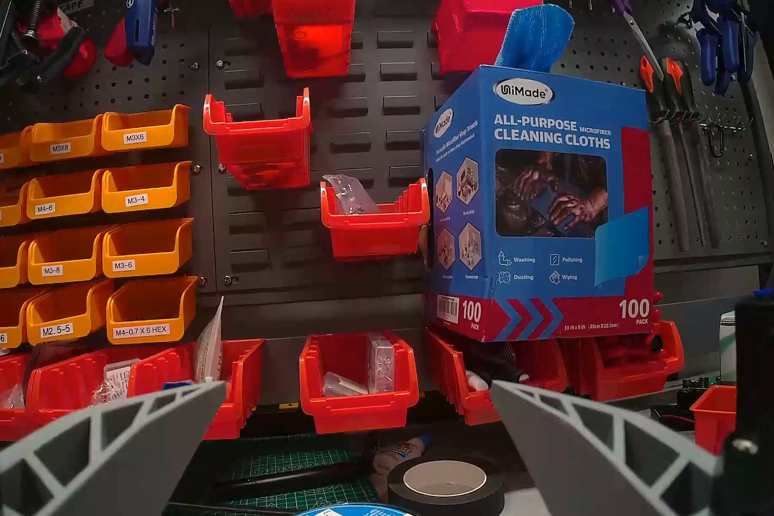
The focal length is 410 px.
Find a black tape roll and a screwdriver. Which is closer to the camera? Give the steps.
Black tape roll: at (457, 495), depth ~ 34.8 cm
Screwdriver: at (678, 81), depth ~ 56.2 cm
Comparison: 34.8 < 56.2
Answer: black tape roll
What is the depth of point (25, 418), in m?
0.340
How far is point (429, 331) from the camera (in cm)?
47.9
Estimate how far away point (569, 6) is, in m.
0.583
